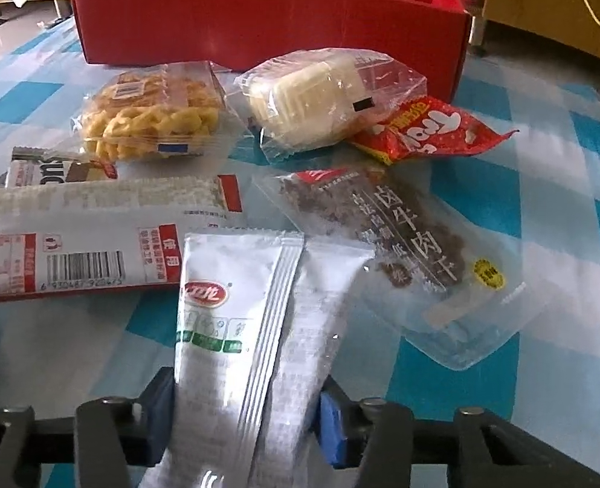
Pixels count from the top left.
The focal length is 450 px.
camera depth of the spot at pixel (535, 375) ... 16.9 centimetres.
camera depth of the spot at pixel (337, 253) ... 14.6 centimetres.
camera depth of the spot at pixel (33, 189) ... 17.4 centimetres.
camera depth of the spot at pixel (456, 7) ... 26.3 centimetres.
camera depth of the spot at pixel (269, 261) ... 14.5 centimetres.
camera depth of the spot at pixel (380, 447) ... 7.5 centimetres.
